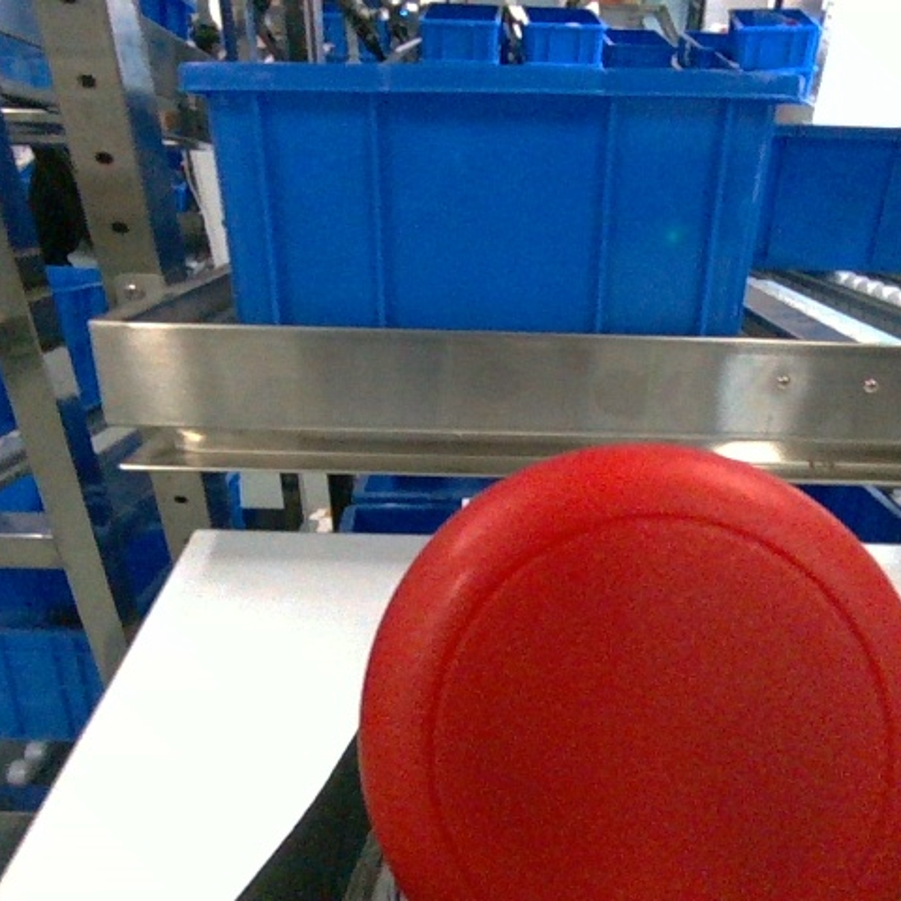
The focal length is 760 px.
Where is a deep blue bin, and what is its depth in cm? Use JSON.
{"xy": [517, 198], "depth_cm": 44.1}
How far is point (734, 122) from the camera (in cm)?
42.6
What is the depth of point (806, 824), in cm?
6.7
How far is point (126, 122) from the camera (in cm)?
52.2
